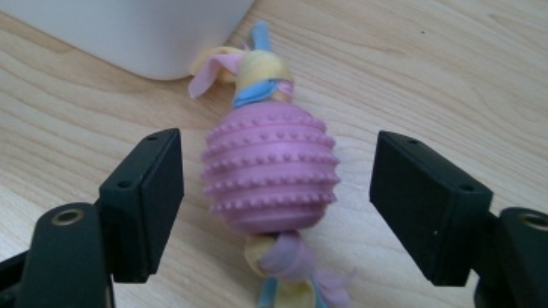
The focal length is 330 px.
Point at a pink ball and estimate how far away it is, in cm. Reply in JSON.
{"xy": [270, 178], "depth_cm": 11.0}
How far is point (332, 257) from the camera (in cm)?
15.5
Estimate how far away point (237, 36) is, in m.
0.198
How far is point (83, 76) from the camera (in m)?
0.183
